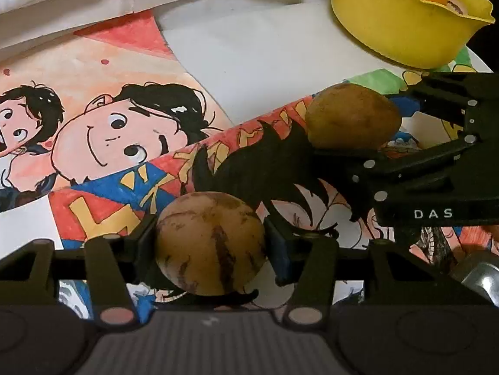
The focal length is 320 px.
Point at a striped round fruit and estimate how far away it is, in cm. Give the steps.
Location: (211, 240)
Endpoints: (156, 244), (264, 244)
Size in the image = 264 - 156 = 108 px
Actual size: about 4.4 cm
Depth = focal length * actual size / size in the image = 320 * 4.4 / 108 = 13.0 cm
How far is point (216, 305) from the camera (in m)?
0.15
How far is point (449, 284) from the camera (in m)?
0.06
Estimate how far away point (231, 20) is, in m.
0.33
